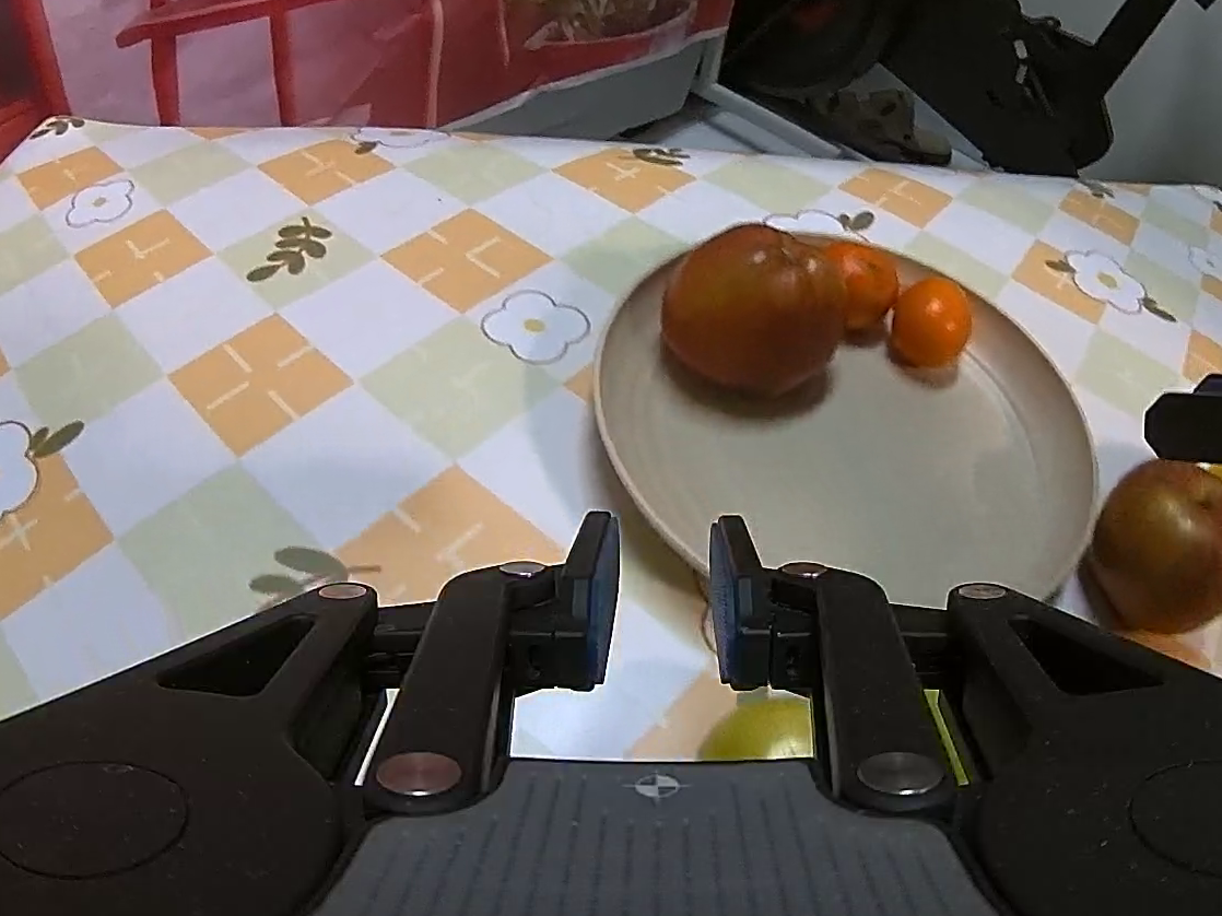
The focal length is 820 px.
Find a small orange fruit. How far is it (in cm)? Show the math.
Pixel: (933, 314)
Edge pixels: (926, 367), (937, 276)
Apparent size = √((937 - 926)² + (367 - 276)²) = 92 px
True size ≈ 4.0 cm
Distance = focal length × true size / apparent size = 820 × 4.0 / 92 = 35.7 cm
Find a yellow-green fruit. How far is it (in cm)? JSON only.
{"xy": [770, 728], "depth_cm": 18.9}
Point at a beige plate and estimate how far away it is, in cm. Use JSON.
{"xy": [884, 471], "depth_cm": 30.3}
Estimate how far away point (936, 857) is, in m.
0.05
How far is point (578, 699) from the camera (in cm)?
22.7
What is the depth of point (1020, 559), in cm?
27.1
